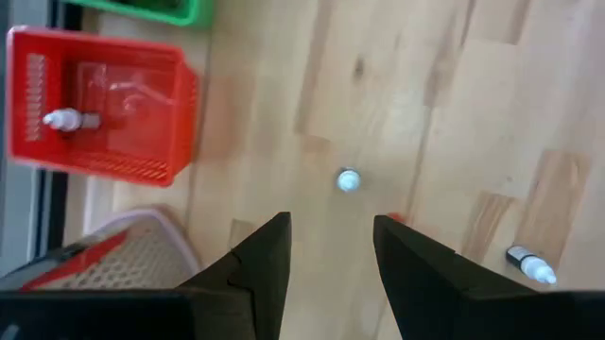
### What's the left-right separation from the fingertips to the small pale bottle located at column 348, row 179 in cm?
Right: 2.5cm.

### Measured only along the gripper's pointing direction, how far away from the fingertips is the small pale bottle located at column 348, row 179 in cm?
14.0cm.

